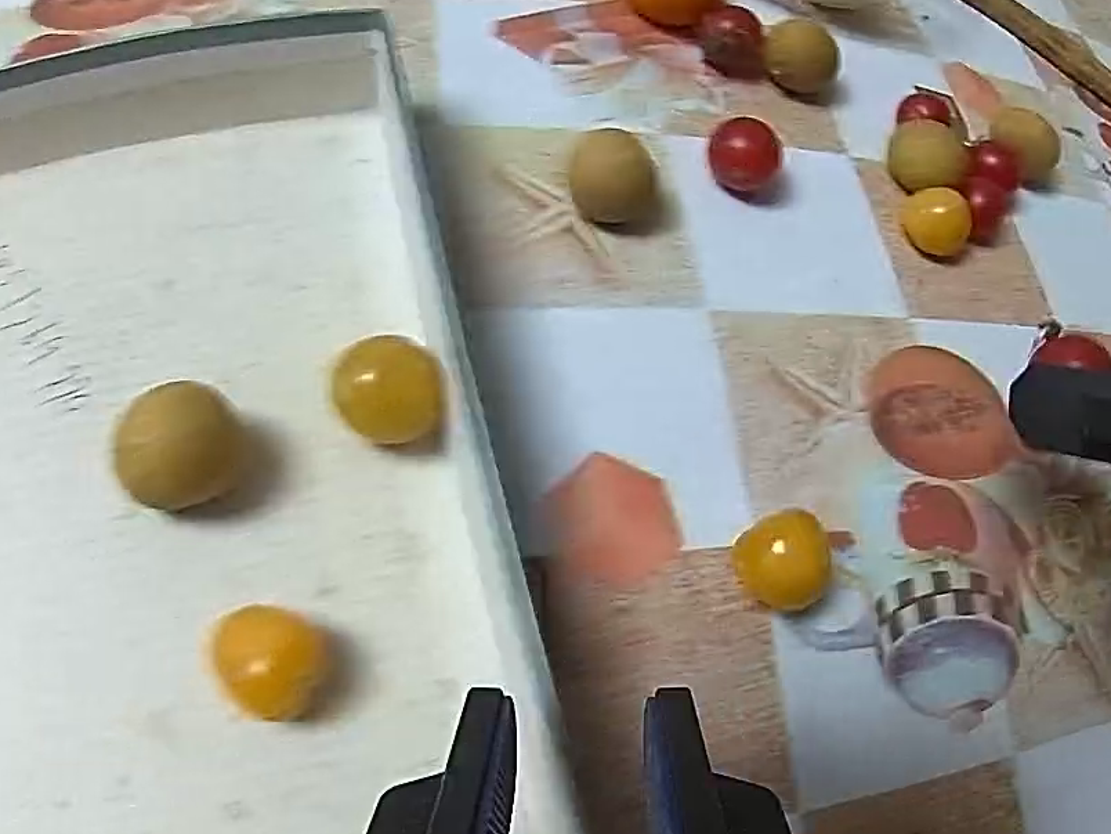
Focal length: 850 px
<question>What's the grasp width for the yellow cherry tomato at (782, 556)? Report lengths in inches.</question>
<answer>0.8 inches</answer>
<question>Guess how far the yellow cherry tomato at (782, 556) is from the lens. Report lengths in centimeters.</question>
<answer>18.1 centimeters</answer>
